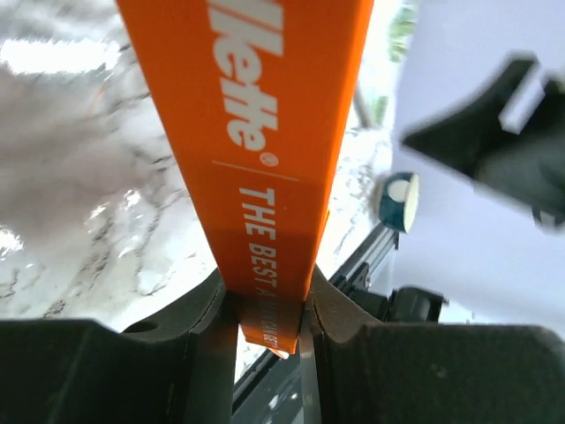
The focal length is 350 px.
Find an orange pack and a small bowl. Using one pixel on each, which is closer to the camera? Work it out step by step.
Orange pack: pixel (252, 79), depth ≈ 4.7 cm
Small bowl: pixel (397, 208), depth ≈ 61.2 cm
Compare the depths: 4.7 < 61.2
Closer to the camera: orange pack
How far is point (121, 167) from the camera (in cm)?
20.7
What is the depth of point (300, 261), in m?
0.086
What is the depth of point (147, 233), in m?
0.230
